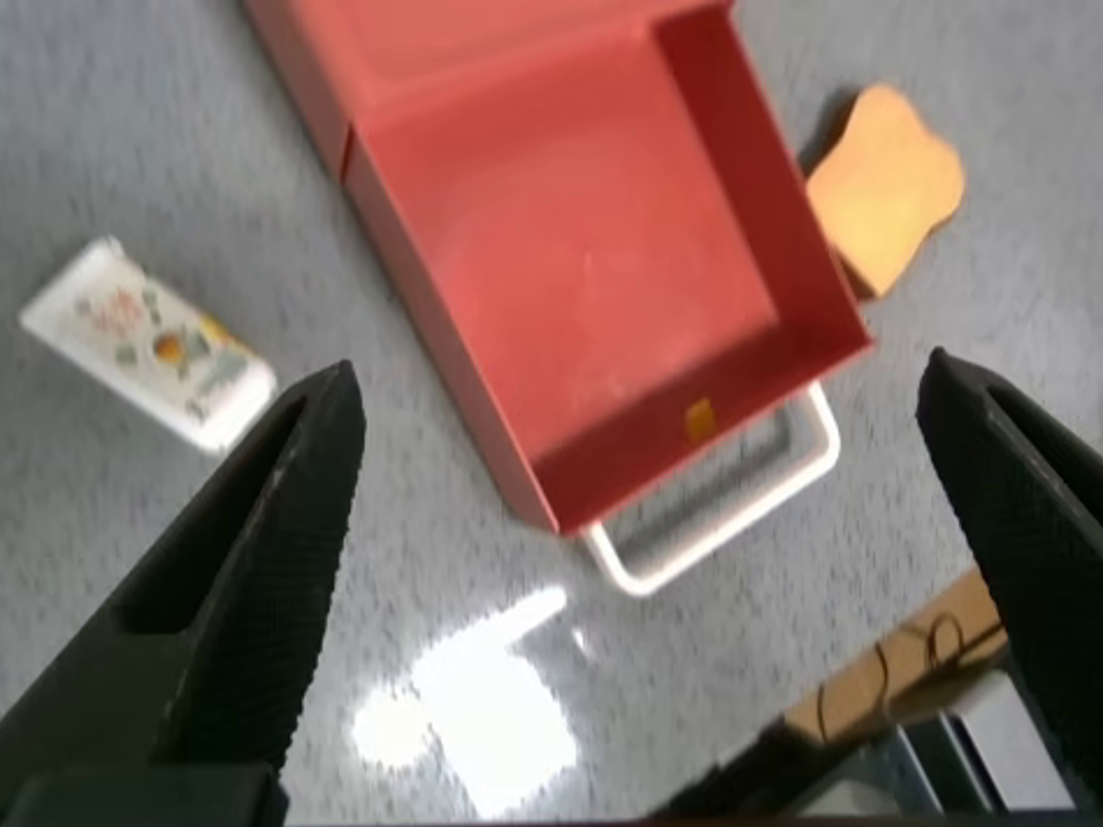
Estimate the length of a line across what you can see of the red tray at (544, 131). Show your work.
True size: about 20.1 cm
Edges: (413, 317), (772, 125)
Size in pixels = sqrt((772 - 413)^2 + (317 - 125)^2) = 407 px
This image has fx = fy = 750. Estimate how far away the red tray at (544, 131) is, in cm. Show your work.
Depth = focal length * true size / size in pixels = 750 * 20.1 / 407 = 37.0 cm
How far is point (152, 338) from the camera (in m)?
0.275
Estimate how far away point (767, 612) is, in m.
0.413
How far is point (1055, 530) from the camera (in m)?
0.084
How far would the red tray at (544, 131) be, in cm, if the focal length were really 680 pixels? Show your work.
Depth = focal length * true size / size in pixels = 680 * 20.1 / 407 = 33.6 cm
